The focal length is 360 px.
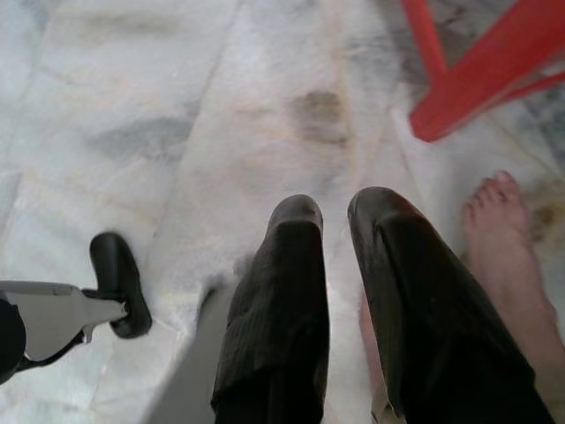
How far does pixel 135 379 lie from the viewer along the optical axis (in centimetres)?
64.4

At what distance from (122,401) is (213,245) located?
329mm

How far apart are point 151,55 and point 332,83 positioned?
33.5 centimetres

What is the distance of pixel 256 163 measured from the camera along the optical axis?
644 mm

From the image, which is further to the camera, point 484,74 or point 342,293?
point 342,293

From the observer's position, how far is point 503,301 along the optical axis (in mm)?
441

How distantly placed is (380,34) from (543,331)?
526mm

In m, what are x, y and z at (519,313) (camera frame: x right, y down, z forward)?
(0.282, 0.124, 0.420)

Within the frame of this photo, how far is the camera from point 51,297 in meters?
0.38

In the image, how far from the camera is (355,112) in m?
0.64

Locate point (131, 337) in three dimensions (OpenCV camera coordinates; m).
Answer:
(-0.260, 0.224, 0.615)

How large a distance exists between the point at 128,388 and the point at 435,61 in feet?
2.46

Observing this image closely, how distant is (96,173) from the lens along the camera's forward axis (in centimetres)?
65.1

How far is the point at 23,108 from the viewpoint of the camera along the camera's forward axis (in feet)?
2.16

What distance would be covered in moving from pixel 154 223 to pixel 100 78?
0.28 meters

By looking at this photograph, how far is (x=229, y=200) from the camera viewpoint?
2.114ft

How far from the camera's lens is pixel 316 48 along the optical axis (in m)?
0.64

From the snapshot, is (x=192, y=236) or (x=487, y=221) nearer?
(x=487, y=221)

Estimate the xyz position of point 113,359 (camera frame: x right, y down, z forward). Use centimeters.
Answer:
(-30.5, 27.4, 64.6)

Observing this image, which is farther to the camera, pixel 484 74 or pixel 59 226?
pixel 59 226

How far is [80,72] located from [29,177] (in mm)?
216
